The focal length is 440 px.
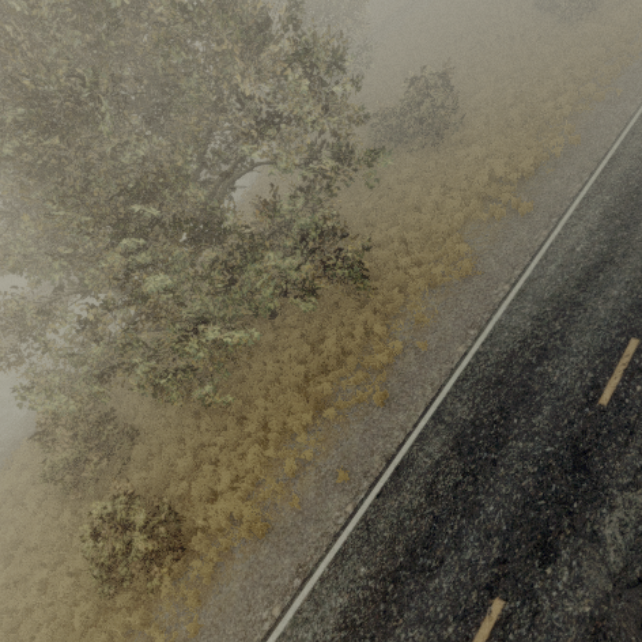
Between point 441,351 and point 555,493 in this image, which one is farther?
point 441,351

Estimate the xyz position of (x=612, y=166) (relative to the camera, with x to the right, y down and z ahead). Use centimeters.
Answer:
(1103, -582, 1681)

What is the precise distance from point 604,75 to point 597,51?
2702 millimetres

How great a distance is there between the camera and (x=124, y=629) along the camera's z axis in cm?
1142

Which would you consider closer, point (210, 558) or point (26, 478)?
point (210, 558)

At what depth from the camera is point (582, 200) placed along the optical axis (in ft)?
53.0

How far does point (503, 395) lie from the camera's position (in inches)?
464

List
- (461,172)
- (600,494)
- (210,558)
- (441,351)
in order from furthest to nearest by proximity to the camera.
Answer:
(461,172) → (441,351) → (210,558) → (600,494)

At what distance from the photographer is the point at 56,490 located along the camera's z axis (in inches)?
654

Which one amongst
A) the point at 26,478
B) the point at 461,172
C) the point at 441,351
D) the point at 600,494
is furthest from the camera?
the point at 461,172

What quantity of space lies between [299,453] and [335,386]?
2593mm

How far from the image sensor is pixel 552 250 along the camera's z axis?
49.0ft

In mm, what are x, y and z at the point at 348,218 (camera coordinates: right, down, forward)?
(1381, -5116, 21947)

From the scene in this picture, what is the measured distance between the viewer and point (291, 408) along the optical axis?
14.2 meters

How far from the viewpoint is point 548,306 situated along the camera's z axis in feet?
43.6

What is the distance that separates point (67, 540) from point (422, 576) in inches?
476

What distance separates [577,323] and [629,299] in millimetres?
1496

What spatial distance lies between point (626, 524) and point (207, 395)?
11.7m

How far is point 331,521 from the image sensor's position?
37.4 ft

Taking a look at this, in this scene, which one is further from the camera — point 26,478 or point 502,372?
point 26,478

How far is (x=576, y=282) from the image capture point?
1353 cm

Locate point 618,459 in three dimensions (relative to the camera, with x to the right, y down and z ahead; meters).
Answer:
(6.52, 3.04, 9.59)
